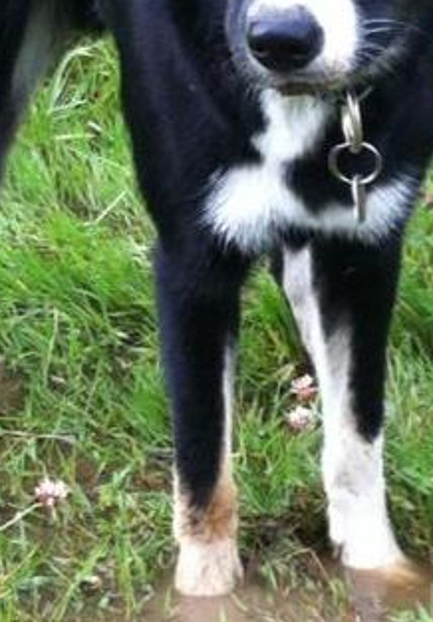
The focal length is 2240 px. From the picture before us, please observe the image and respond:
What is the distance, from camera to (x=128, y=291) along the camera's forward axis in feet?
13.5

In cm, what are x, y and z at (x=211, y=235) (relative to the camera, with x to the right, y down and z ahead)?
(-1, -11, 330)

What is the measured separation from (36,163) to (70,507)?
1.01 m

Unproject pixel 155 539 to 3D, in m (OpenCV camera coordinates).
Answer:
(-0.10, 0.37, 3.63)

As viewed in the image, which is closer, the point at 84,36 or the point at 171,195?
the point at 171,195

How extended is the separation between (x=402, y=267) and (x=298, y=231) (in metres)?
0.58

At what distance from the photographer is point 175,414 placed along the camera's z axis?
3.44 metres

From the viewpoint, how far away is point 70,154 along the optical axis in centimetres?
452

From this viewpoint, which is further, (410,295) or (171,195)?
(410,295)

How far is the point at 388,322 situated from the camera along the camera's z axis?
11.6ft

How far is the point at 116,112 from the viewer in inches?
182

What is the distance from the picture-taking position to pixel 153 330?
4.06m

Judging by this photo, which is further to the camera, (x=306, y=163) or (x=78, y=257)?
(x=78, y=257)

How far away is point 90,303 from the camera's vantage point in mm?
4135

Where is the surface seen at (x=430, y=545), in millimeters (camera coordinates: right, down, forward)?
(345, 379, 3647)

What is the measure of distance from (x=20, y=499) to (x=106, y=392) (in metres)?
0.31

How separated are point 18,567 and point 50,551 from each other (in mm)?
123

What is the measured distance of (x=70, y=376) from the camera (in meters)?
4.00

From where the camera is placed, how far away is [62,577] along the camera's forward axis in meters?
3.53

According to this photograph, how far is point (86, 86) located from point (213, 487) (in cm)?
146

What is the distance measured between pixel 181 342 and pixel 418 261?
754 mm
